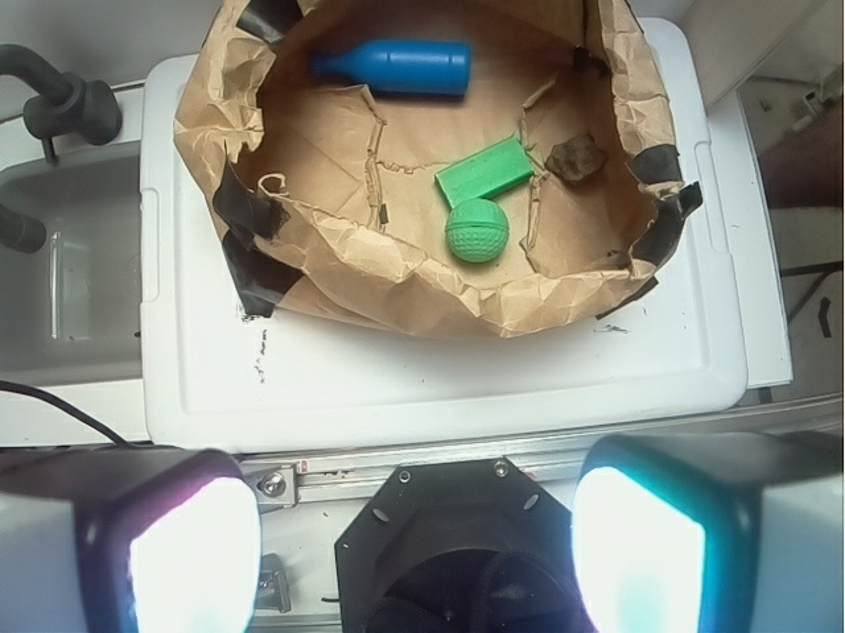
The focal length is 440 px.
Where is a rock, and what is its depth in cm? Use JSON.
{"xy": [576, 158], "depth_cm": 28.0}
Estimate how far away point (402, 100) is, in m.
0.313
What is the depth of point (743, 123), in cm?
30.5
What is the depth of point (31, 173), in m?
0.330
